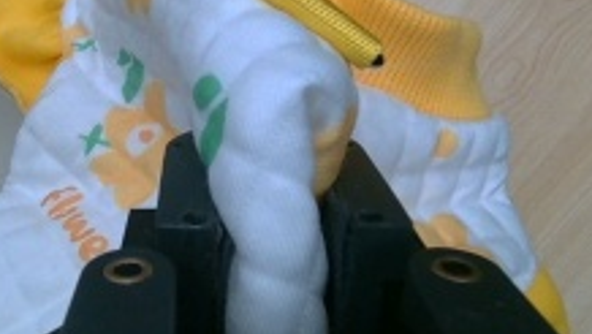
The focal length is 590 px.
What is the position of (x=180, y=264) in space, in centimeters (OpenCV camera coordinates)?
(-1.5, 1.3, 7.6)

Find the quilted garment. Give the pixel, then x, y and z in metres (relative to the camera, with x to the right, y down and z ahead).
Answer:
[262,90], at (-0.005, -0.010, 0.077)

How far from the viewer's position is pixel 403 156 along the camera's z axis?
0.12m

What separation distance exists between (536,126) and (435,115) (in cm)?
25.4

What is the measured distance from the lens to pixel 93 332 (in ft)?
0.19

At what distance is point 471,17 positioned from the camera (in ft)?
1.24

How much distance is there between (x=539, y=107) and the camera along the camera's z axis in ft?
1.19

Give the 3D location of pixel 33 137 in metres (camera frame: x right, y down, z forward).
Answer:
(-0.062, -0.007, 0.131)

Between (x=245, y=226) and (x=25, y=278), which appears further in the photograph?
(x=25, y=278)

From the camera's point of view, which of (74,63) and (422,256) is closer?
(422,256)

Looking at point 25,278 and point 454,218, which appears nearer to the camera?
point 25,278

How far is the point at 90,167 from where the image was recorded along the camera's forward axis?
0.403ft

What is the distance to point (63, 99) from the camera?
137mm

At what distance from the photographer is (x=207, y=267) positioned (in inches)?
3.01

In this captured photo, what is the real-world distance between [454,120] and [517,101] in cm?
25.1

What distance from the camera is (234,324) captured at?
79 millimetres

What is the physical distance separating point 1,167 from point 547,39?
0.34 m

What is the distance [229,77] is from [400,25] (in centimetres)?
5.2
